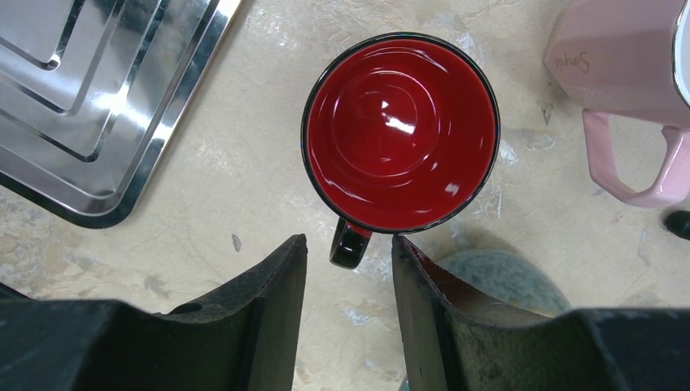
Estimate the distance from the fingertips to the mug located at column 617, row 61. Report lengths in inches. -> About 5.6 in.
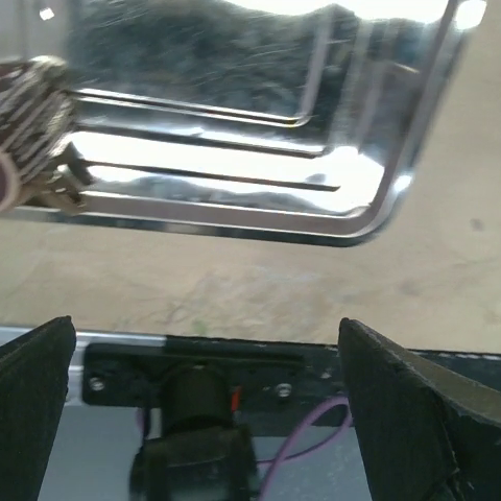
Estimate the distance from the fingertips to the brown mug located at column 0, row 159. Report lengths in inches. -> About 5.1 in.
